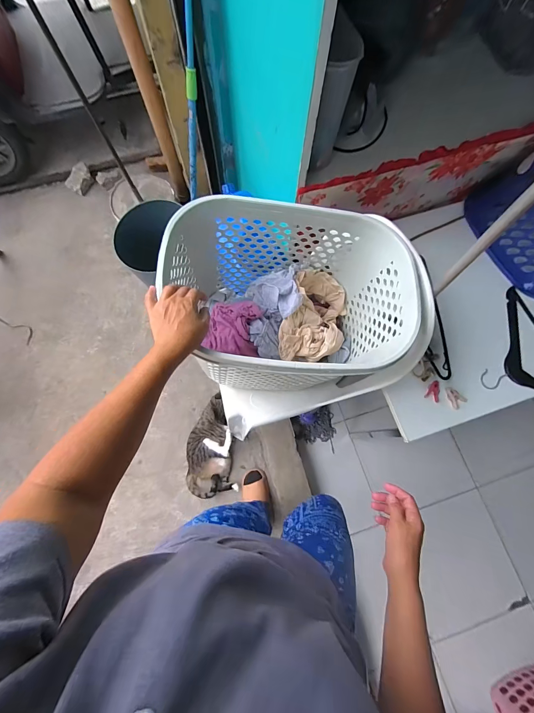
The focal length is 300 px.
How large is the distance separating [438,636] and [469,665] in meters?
0.101

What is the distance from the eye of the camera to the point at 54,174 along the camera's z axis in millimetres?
1407

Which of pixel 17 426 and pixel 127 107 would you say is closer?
pixel 17 426

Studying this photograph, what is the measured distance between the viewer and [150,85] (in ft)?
3.184

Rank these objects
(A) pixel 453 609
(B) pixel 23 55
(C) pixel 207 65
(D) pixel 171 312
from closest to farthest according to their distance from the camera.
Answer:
(D) pixel 171 312 < (C) pixel 207 65 < (A) pixel 453 609 < (B) pixel 23 55

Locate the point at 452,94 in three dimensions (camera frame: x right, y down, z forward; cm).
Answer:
(51.7, -72.8, 83.7)

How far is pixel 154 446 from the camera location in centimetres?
120.1

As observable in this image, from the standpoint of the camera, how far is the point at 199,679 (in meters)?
0.197

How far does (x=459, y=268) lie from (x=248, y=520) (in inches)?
24.77

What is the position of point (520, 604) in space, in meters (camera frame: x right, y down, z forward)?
(0.886, 0.866, 1.052)

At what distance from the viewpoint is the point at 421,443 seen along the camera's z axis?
1.234 metres

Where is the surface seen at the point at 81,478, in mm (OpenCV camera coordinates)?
(-173, 114, 280)

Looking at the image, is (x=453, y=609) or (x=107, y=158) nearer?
(x=453, y=609)

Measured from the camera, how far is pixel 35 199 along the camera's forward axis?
138.3 centimetres

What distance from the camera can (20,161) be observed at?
4.263 feet

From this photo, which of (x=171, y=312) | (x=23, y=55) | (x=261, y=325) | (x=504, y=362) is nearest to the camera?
(x=171, y=312)

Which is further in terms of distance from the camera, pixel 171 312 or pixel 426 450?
pixel 426 450

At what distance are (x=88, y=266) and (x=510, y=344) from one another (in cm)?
159.7

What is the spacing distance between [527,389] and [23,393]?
67.22 inches

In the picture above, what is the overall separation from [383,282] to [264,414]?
1.495 feet

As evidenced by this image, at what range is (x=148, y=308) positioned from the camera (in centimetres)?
44.0

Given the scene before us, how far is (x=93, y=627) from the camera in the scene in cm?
21.1

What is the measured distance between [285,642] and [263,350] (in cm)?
49.8
